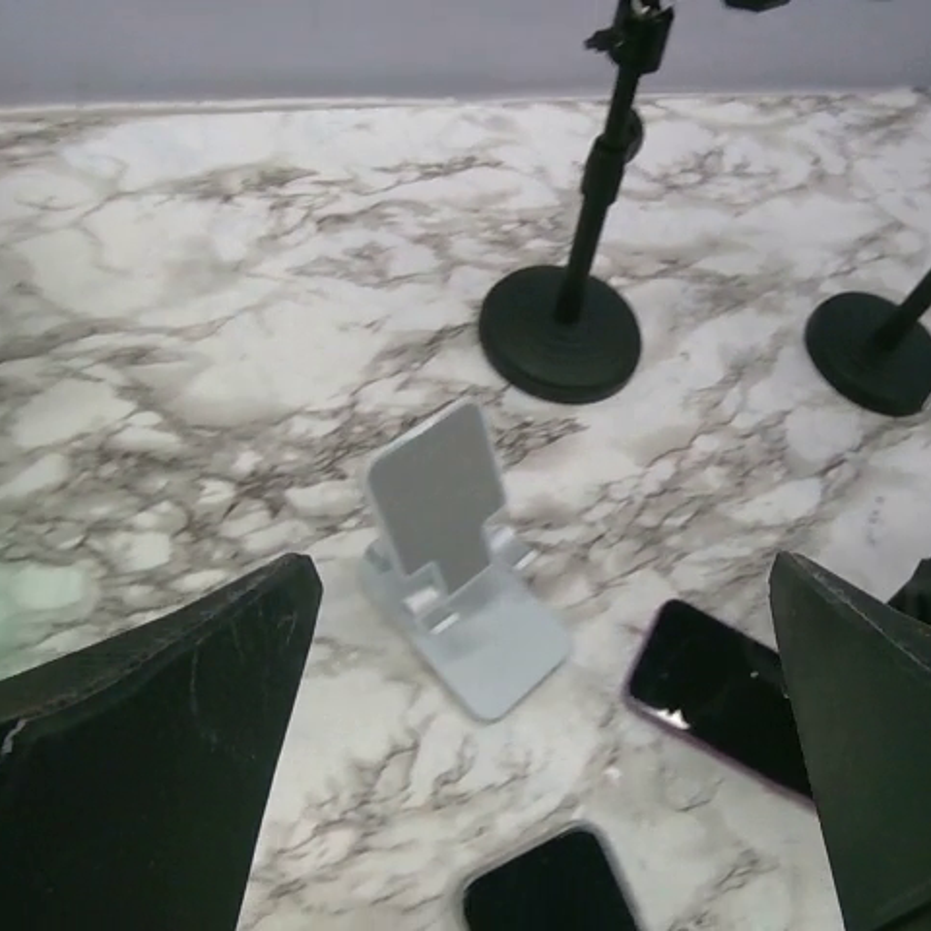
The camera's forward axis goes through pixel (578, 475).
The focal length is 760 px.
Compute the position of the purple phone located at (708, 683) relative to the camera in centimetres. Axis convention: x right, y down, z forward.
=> [7.0, 11.3, 41.0]
